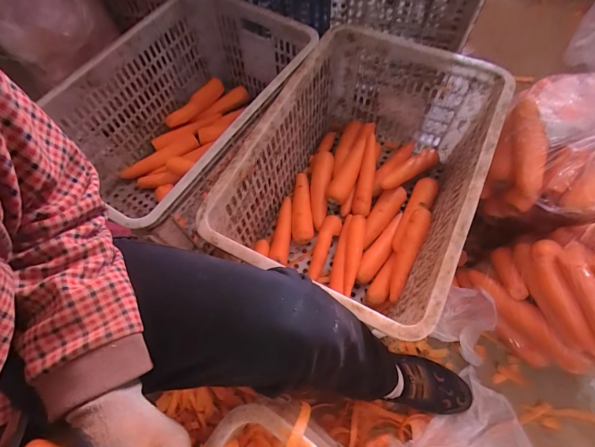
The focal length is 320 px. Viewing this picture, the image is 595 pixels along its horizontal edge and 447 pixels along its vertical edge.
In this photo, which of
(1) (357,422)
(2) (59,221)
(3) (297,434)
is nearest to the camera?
(2) (59,221)

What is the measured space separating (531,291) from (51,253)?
63.9 centimetres

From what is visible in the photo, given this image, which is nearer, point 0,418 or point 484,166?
point 0,418

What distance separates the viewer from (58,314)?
0.851 feet

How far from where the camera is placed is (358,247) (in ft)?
2.145

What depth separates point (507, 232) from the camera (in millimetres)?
684

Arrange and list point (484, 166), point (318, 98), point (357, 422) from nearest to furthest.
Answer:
point (484, 166) → point (357, 422) → point (318, 98)

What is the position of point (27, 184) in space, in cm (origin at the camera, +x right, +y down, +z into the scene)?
(-21.2, -3.1, 25.3)

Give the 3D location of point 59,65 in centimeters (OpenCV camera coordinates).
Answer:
(-54.0, -35.8, 73.0)

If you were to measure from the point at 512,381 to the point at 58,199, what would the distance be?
2.493 ft

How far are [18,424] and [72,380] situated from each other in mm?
118

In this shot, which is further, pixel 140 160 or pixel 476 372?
pixel 140 160

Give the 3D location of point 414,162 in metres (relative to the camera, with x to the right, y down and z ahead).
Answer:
(0.257, -0.135, 0.710)

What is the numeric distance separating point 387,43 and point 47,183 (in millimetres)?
604

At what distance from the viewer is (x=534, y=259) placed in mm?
508

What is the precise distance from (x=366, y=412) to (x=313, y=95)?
606 mm

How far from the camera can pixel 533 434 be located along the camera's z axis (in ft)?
1.865

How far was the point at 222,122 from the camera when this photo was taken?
82.6cm

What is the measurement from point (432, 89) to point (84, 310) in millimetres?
664

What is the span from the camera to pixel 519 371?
0.609 m

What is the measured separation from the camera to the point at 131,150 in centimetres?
78.9

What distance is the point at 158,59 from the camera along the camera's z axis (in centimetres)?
73.1

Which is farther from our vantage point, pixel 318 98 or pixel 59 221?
pixel 318 98
